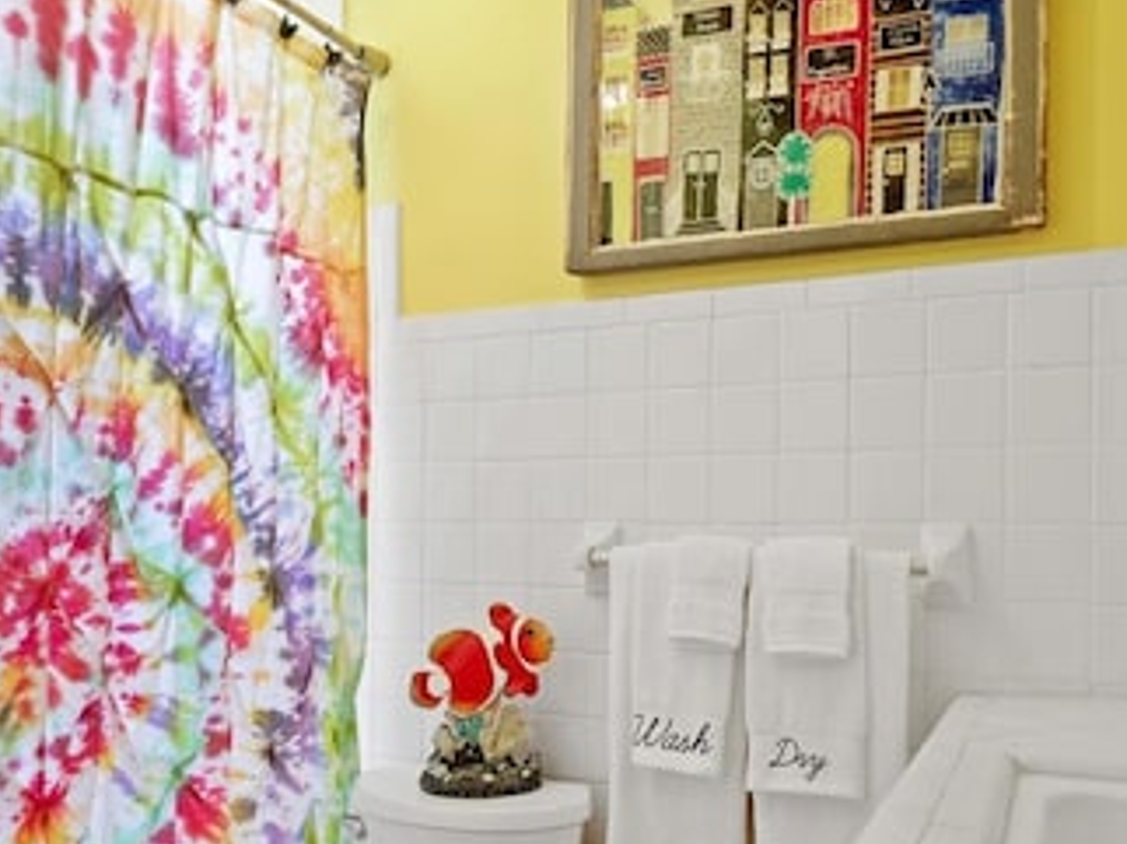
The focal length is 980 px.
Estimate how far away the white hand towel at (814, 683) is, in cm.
140.2
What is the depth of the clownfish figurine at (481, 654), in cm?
159.2
